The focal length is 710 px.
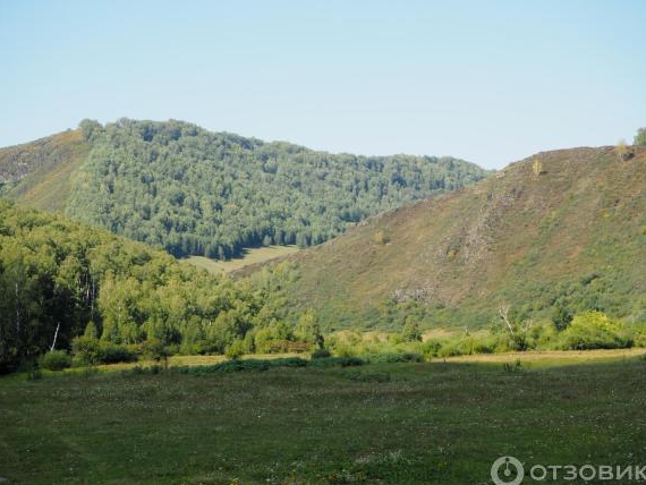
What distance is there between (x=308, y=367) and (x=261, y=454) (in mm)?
43223

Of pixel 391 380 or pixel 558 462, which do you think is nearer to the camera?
pixel 558 462

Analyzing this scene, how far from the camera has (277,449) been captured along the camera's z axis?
103ft

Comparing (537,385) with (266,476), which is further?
(537,385)

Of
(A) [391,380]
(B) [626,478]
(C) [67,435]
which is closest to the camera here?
(B) [626,478]

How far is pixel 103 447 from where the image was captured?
33.3 m

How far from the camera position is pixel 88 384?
61030mm

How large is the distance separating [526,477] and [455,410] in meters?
17.0

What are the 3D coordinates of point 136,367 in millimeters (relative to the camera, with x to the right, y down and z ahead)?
(-18904, 12715, 71722)

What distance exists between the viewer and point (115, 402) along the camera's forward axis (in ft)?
161

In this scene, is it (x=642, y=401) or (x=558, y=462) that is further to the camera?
(x=642, y=401)

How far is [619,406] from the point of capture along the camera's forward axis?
126ft

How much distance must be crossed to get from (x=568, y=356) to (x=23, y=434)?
5884 centimetres

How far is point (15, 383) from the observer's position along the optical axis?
6499 cm

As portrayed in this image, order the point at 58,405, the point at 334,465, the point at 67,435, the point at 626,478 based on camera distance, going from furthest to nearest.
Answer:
the point at 58,405
the point at 67,435
the point at 334,465
the point at 626,478

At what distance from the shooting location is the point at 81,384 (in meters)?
61.0

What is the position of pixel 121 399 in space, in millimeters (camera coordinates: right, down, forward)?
(-14447, 11284, 50781)

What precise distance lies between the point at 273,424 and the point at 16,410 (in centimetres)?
1855

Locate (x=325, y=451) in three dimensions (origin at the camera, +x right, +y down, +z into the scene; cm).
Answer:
(12, 898, 3036)

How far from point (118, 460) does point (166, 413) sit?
13915 mm

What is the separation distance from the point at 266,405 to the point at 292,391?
773 cm

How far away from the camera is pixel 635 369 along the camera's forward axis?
56194 millimetres

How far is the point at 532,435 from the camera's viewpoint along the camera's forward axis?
31612 mm
